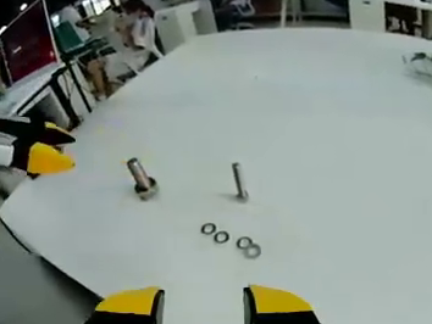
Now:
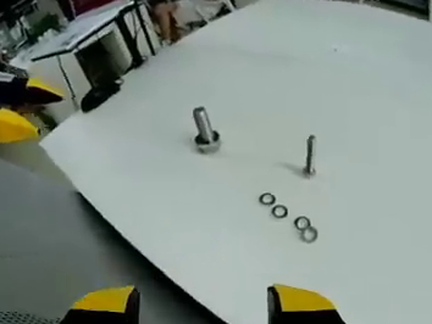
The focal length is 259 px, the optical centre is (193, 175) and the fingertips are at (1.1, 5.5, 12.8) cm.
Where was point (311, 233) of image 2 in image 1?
[254, 249]
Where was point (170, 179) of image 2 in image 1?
[117, 229]
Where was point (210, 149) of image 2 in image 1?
[149, 195]
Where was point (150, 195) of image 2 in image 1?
[102, 247]
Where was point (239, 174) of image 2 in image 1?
[179, 212]
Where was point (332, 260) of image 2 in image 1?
[280, 268]
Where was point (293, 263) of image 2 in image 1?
[243, 278]
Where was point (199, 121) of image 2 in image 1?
[134, 171]
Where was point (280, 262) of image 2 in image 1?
[230, 280]
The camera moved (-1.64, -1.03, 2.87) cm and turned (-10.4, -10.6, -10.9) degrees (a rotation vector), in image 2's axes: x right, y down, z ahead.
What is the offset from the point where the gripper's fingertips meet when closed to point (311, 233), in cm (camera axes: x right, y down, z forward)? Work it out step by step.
Match in image 1: (254, 249)
Lens distortion: too large to triangulate
Depth by eye ≈ 25.3 cm
Right of the camera ≈ 12.7 cm
Down from the camera ≈ 6.2 cm
From the fingertips = (right, down, depth) - fingertips = (12.7, 6.2, 25.3) - (1.1, 5.5, 12.8) = (11.6, 0.7, 12.5) cm
Between the fingers? no
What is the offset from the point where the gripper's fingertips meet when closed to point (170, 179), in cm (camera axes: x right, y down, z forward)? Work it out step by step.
Match in image 1: (117, 229)
Lens distortion: small
With the camera's turn undone = (117, 229) rotated by (10.4, 10.6, 10.9) degrees = (164, 170)
Disparity in y = 170 - 179 = -9 px, too small to triangulate
Depth by eye ≈ 36.3 cm
Right of the camera = (x - centre x) · depth / focal length = (170 - 193) · 36.3 / 259 = -3.2 cm
Down from the camera = (y - centre y) · depth / focal length = (179 - 175) · 36.3 / 259 = 0.6 cm
From the fingertips = (right, down, depth) - fingertips = (-3.2, 0.6, 36.3) - (1.1, 5.5, 12.8) = (-4.3, -4.9, 23.5) cm
Between the fingers? no
